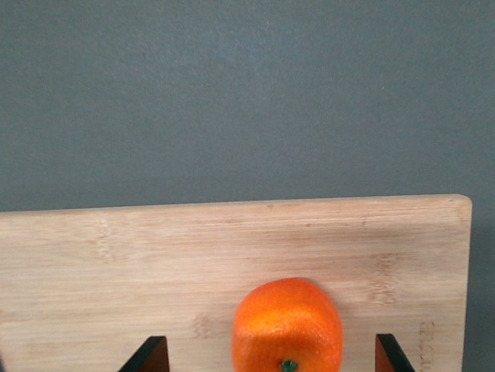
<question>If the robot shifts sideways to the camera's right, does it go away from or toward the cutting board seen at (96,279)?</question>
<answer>away from</answer>
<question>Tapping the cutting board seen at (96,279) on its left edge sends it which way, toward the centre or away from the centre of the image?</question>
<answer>toward the centre</answer>
